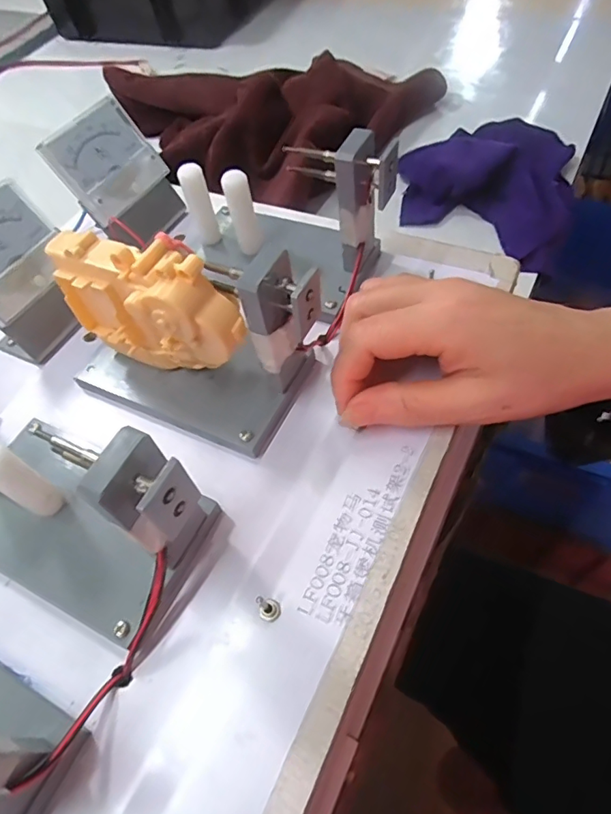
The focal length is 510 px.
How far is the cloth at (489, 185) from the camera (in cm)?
45.1
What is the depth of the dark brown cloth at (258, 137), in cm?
54.1
